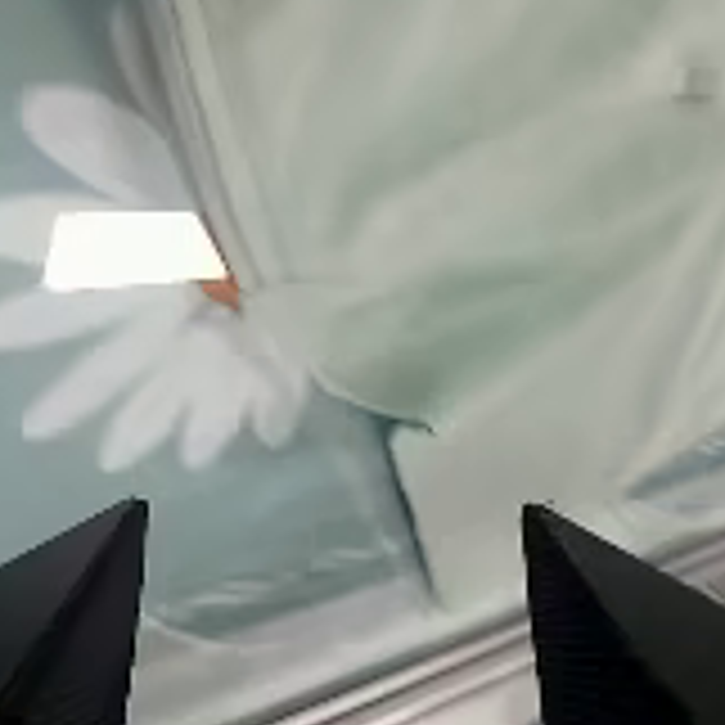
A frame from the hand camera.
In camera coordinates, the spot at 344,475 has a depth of 28 centimetres.
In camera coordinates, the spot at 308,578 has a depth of 30 centimetres.
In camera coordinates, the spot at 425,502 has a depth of 31 centimetres.
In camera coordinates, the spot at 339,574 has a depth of 30 centimetres.
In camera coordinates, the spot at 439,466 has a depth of 30 centimetres.
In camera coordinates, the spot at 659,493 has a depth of 41 centimetres.
